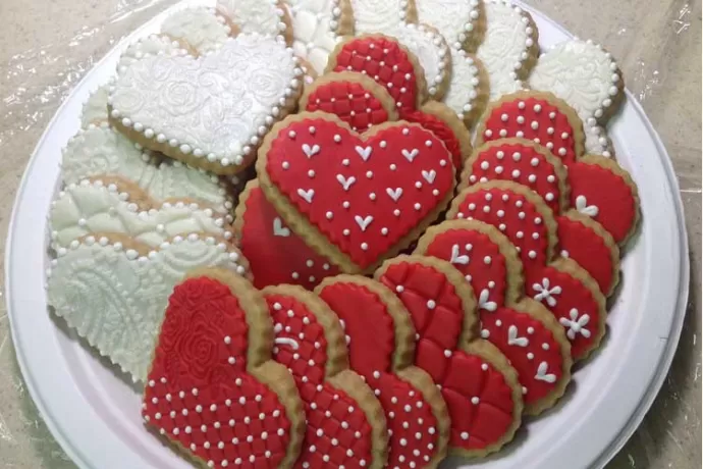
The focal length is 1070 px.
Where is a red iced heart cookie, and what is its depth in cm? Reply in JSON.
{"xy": [456, 354], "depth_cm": 40.6}
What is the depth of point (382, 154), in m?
0.424
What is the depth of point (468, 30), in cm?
47.4
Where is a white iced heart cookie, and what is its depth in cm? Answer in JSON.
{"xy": [126, 289], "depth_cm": 42.8}
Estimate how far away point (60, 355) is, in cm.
43.9
